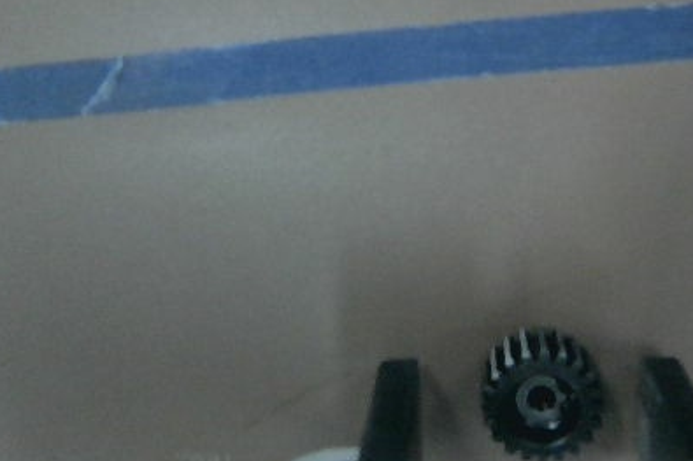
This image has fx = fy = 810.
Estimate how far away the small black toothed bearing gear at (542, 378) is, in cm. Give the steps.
Physical span ~ 2.3 cm
Opposite edges: (542, 330), (542, 458)
Apparent span = 458 - 330 = 128 px
Distance = focal length * physical span / apparent span = 810 * 2.3 / 128 = 14.6 cm
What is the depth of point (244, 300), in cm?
15.2
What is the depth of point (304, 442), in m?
0.156
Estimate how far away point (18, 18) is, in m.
0.146
